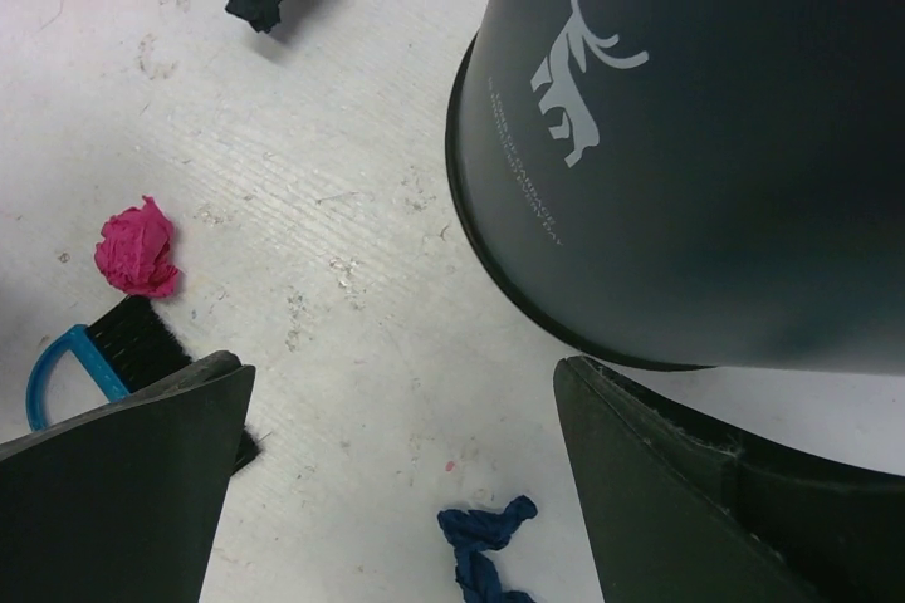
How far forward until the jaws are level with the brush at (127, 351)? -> Around 71 mm.
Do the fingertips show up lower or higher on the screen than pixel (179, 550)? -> Higher.
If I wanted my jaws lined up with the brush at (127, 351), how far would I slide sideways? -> Left 137 mm.
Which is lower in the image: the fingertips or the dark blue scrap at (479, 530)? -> The dark blue scrap at (479, 530).
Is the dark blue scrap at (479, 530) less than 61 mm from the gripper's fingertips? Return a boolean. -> False
